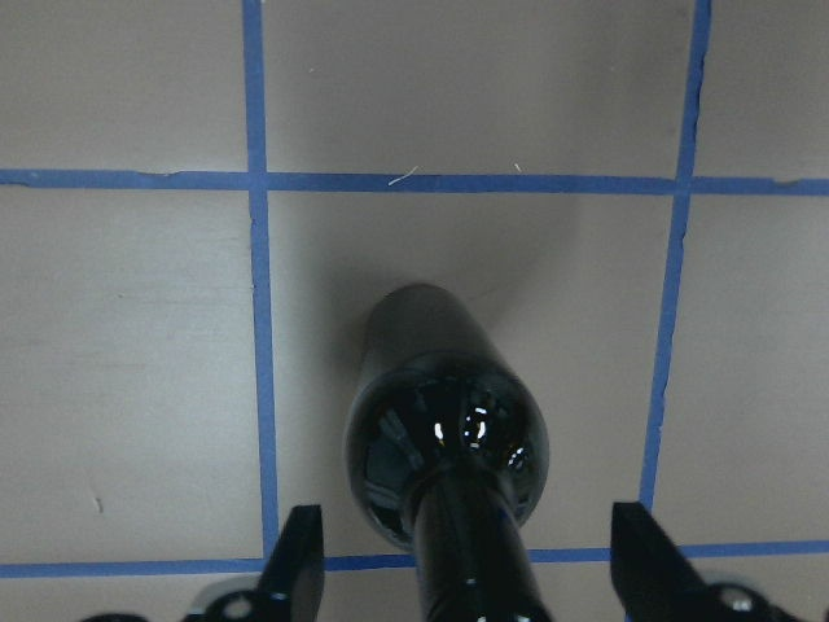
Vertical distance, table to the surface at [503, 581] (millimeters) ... 227
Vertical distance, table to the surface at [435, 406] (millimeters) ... 163
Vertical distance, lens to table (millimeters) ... 341
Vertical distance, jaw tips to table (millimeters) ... 199
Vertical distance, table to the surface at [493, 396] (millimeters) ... 160
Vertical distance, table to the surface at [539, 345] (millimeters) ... 0
